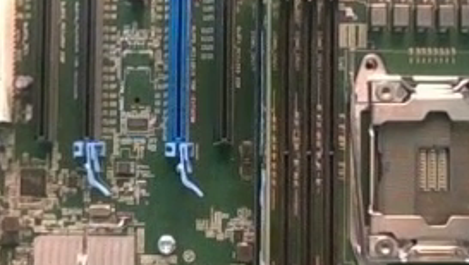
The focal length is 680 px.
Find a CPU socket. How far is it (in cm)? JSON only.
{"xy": [426, 178], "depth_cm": 30.8}
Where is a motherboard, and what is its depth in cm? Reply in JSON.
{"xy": [289, 100], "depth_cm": 30.9}
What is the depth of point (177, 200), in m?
0.310
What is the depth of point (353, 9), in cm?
31.3
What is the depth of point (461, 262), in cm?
30.4
